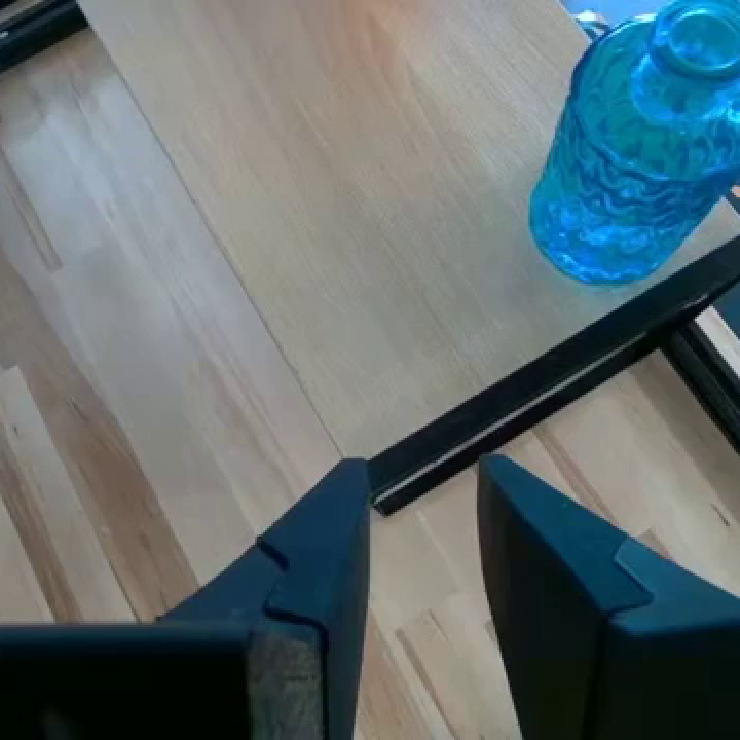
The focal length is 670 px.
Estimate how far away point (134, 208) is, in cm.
47.1
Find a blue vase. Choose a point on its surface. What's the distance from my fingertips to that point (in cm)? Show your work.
Where the fingertips would meet: pixel (424, 486), depth ≈ 10.9 cm
Blue vase: pixel (656, 134), depth ≈ 19.5 cm
Forward = object depth - fingertip depth = 19.5 - 10.9 = 8.6 cm
Right of the fingertips ≈ 7.6 cm
Down from the fingertips ≈ -8.8 cm
Total distance = √(forward² + right² + down²) = √(8.6² + 7.6² + (-8.8)²) = 14.5 cm
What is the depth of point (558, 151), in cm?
24.0
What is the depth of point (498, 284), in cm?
28.4
